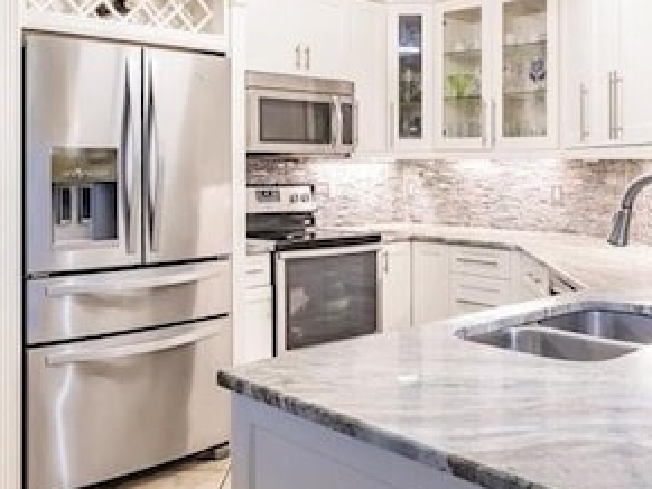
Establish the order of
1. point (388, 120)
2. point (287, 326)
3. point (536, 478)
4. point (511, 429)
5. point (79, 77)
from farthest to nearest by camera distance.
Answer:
point (388, 120), point (287, 326), point (79, 77), point (511, 429), point (536, 478)

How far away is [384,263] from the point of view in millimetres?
4326

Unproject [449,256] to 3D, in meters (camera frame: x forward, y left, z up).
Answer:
(4.32, -0.69, -0.06)

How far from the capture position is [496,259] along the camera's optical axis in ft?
13.4

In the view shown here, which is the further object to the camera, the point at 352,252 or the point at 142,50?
the point at 352,252

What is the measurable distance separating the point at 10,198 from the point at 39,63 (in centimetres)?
49

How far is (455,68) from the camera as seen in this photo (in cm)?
451

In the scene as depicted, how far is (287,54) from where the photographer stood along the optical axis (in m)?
4.16

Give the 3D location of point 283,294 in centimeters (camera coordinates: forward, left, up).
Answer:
(389, 21, -24)

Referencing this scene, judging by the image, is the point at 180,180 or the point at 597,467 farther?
the point at 180,180

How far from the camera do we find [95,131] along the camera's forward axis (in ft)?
9.49

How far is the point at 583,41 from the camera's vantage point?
3.53m

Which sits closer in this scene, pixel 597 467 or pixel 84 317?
pixel 597 467

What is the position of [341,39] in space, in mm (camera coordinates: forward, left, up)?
(4379, -92, 1192)

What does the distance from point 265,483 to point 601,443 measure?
0.65 meters

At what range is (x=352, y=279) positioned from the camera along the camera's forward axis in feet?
13.7

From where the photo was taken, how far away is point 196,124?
3.19 meters

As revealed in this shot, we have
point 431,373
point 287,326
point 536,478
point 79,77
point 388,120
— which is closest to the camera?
point 536,478

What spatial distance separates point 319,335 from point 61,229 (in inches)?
63.5

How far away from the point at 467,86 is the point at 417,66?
34 cm

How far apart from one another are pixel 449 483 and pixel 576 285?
1.71 metres

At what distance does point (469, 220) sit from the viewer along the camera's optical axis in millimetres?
4878

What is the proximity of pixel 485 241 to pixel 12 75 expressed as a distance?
8.19 feet
